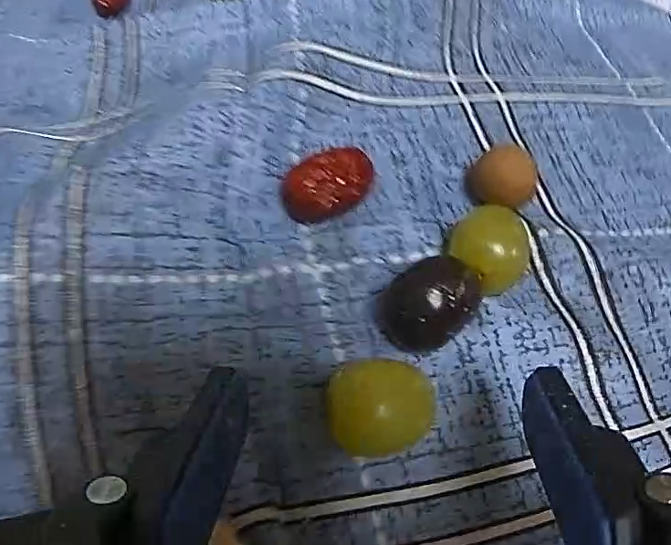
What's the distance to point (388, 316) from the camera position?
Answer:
Somewhere near 14.7 cm.
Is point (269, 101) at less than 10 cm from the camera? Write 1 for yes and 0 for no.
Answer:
0
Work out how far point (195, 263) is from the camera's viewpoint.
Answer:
It's roughly 15.9 cm from the lens.
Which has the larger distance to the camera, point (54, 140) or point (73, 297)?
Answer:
I think point (54, 140).
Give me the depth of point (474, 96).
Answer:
Its depth is about 21.1 cm.
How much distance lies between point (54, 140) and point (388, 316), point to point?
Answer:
About 13.3 cm apart.
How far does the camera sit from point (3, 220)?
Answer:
14.5 cm.
